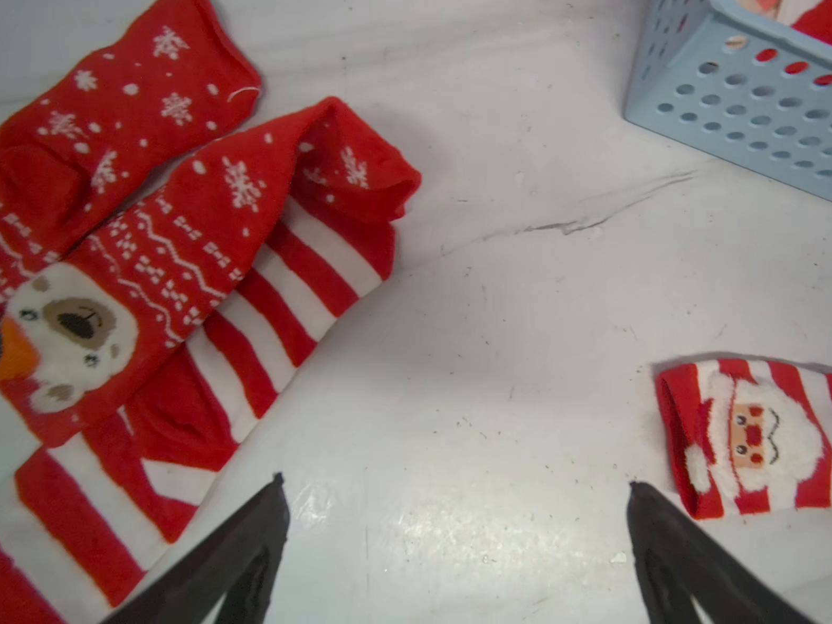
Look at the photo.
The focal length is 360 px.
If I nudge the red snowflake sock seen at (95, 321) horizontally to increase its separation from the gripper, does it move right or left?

left

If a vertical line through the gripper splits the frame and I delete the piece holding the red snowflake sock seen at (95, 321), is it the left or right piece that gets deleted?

left

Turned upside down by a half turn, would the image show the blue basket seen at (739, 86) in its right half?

no

